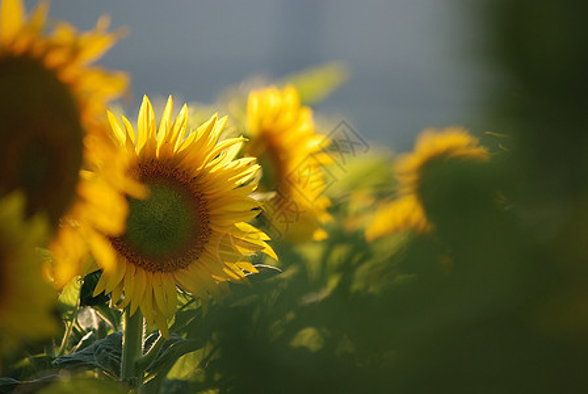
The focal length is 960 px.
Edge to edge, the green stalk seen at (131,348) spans 0.017 meters.
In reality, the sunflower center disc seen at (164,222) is 0.090 meters wide.
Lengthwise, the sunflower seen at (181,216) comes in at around 0.196 meters.
